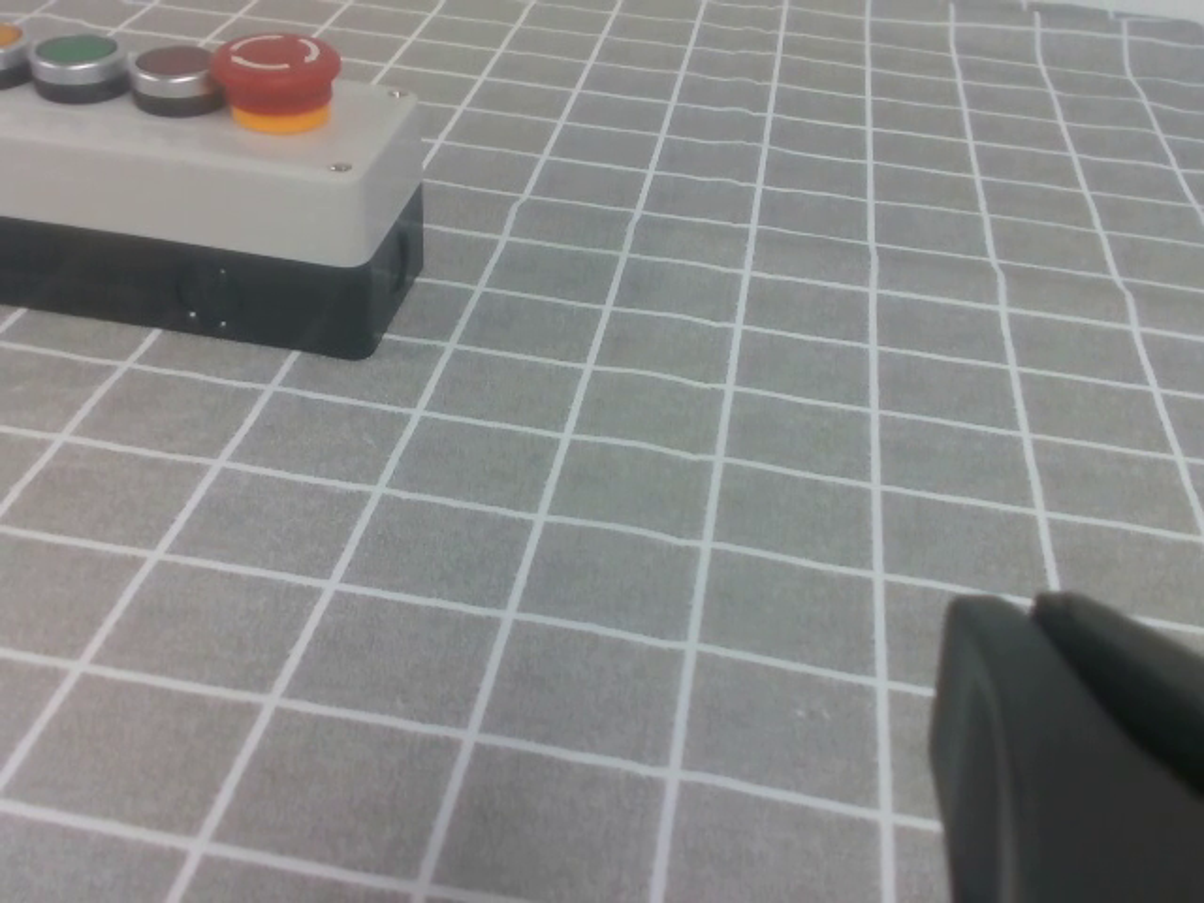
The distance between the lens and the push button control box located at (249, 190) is 13.7 inches.
